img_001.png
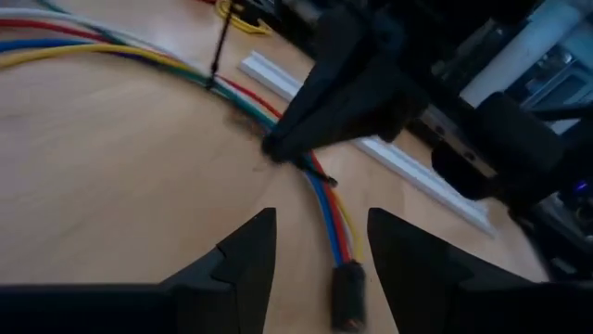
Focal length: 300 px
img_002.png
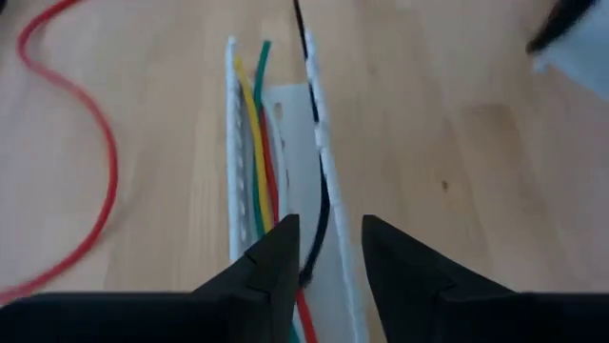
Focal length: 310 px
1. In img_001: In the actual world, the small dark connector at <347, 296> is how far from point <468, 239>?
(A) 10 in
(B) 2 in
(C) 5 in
A
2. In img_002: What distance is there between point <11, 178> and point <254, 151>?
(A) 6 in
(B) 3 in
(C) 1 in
A
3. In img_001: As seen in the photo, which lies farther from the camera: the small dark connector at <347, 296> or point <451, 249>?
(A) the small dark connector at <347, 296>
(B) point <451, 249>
A
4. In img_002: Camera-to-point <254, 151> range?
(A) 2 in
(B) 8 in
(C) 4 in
B
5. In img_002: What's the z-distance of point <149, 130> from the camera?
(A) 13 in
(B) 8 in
B
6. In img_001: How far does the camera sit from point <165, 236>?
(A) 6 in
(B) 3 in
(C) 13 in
A
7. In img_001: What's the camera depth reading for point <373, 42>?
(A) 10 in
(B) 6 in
B
